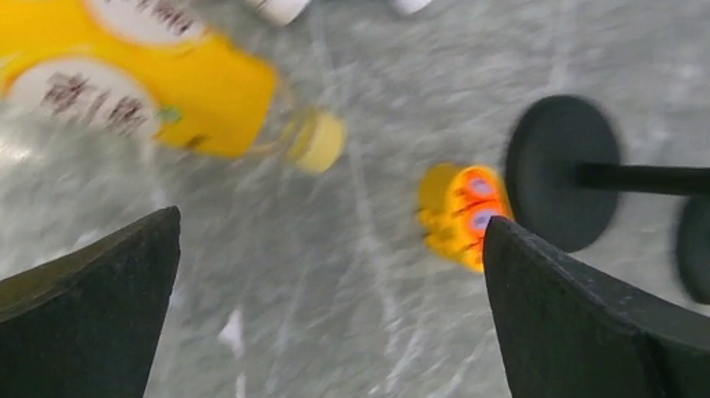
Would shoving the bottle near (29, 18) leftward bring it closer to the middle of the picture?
no

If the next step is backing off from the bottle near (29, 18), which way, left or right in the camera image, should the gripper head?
right

